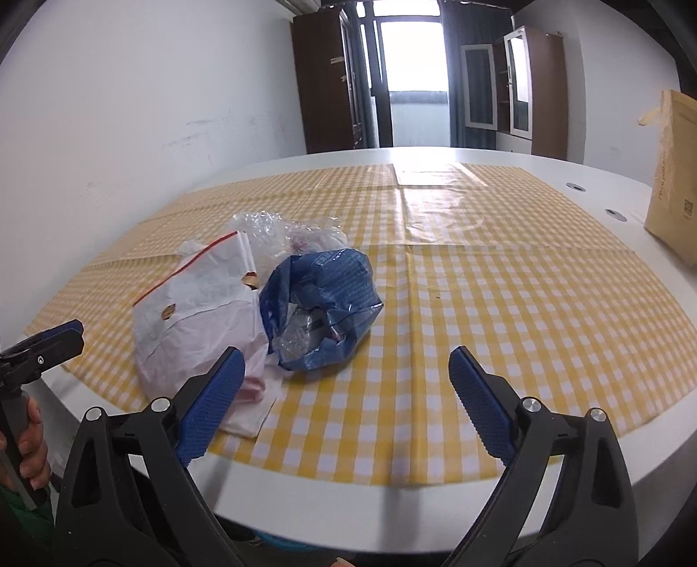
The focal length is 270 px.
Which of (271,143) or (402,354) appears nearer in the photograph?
(402,354)

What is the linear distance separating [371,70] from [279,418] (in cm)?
362.5

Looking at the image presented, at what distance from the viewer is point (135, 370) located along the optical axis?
0.197 meters

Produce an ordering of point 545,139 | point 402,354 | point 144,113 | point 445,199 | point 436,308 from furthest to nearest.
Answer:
point 545,139
point 144,113
point 445,199
point 436,308
point 402,354

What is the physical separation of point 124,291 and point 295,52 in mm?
2491

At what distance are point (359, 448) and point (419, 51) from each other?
3.863 meters

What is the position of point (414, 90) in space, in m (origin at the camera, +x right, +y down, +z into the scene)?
(0.855, -2.470, 2.761)

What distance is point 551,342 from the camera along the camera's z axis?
178mm

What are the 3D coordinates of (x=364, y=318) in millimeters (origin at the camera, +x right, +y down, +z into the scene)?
(11, 25, 191)

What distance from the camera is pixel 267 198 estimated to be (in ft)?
1.907

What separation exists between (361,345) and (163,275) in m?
0.328

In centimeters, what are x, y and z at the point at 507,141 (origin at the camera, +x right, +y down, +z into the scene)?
(165.0, -145.0, 216.7)

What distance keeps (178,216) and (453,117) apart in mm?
3223

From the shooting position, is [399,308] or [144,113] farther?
[144,113]

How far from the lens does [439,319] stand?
0.223 meters

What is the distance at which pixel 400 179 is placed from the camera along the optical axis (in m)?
0.595

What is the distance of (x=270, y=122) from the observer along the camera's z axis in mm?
1587

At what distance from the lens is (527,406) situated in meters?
0.065

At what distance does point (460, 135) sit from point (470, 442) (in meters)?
3.427

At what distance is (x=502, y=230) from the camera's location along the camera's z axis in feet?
1.130

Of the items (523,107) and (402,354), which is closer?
(402,354)

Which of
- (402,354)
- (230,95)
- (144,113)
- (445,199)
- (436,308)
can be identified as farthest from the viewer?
(230,95)

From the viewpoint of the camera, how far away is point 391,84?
2.775 m
